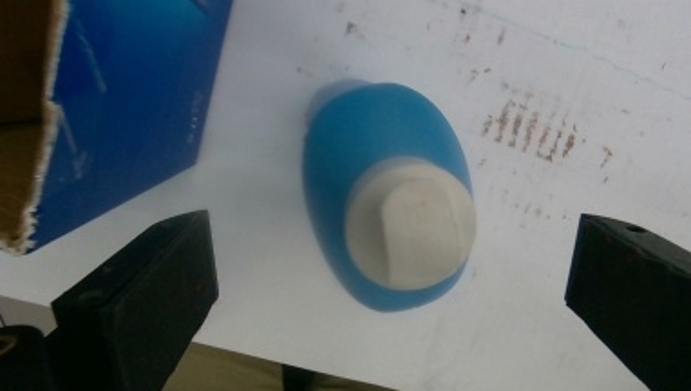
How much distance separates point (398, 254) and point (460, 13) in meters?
0.224

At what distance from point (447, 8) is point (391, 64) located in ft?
0.165

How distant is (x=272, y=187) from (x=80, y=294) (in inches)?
8.38

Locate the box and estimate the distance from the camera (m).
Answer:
[122,93], 0.135 m

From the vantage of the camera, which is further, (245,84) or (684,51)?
(684,51)

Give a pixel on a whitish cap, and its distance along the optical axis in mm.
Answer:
[411, 221], 85 mm

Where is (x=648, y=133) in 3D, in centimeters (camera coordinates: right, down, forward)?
(22.7, -4.7, 29.0)

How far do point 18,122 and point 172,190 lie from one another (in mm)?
89

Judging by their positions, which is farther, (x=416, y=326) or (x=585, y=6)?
(x=416, y=326)

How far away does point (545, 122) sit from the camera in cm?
28.0

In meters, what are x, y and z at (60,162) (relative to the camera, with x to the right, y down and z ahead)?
(-0.081, -0.009, 0.111)

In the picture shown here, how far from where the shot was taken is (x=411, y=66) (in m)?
0.262

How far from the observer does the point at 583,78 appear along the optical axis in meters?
0.275

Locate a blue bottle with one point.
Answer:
(366, 136)

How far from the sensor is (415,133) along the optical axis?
0.873 ft

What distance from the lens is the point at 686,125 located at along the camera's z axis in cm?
29.2

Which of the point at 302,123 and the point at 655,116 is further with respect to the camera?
the point at 655,116

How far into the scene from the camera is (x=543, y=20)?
0.262 m

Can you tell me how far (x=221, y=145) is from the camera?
26.3cm

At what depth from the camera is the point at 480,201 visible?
0.291 metres
